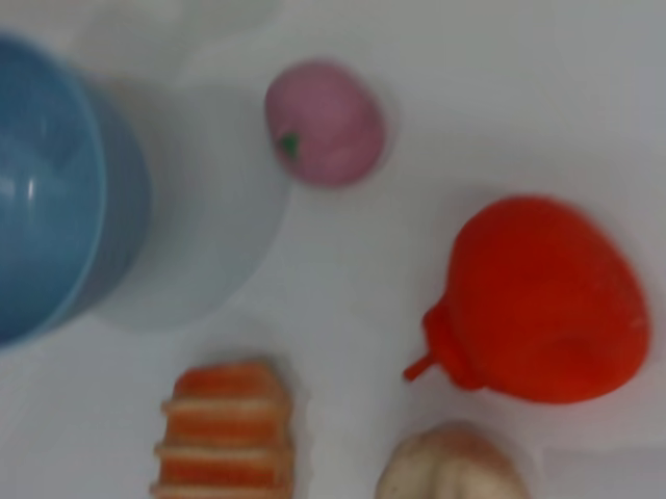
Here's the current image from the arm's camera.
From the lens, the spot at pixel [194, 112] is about 38.7cm away.
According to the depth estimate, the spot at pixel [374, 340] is 29.8cm from the camera.
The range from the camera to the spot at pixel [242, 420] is 26.9cm.
